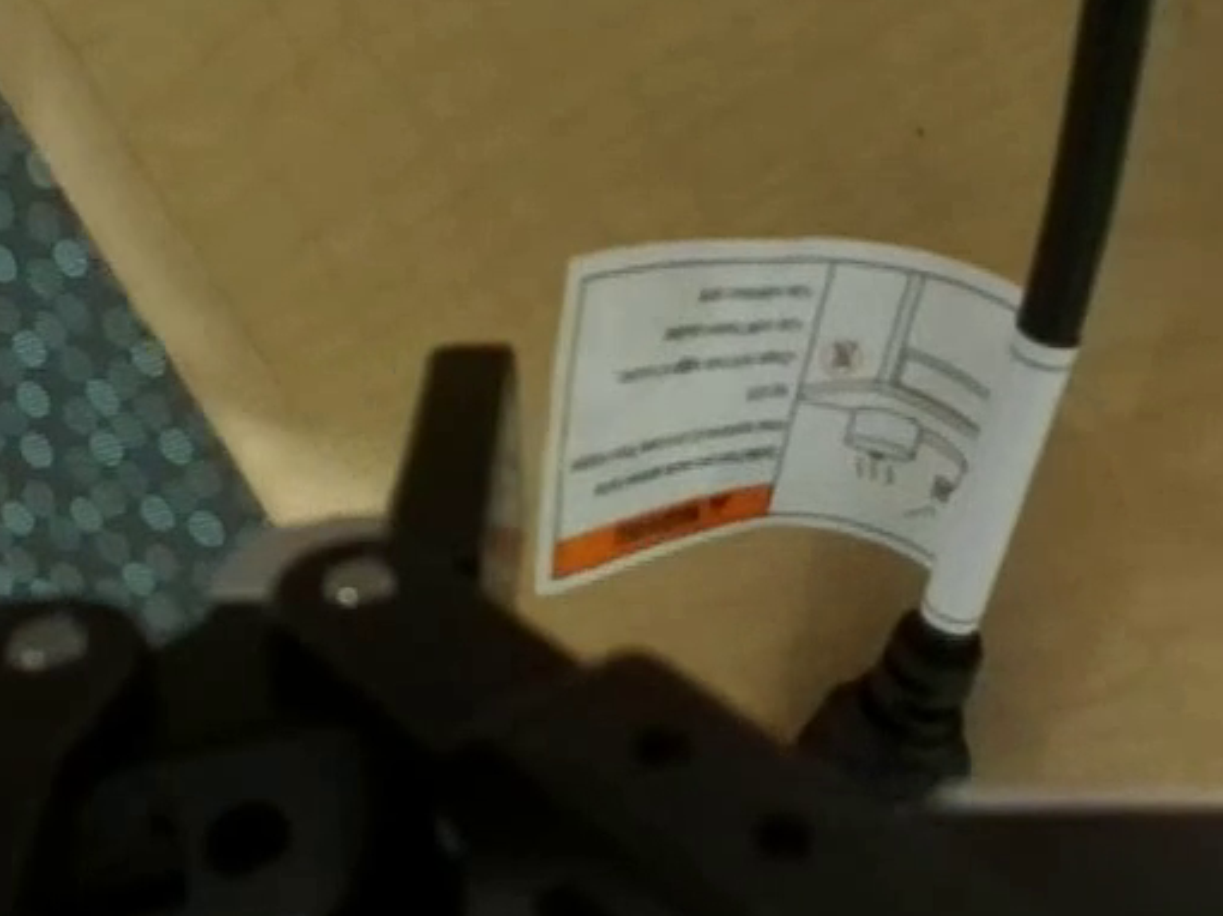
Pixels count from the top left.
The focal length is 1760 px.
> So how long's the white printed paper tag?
Approximately 6.1 cm
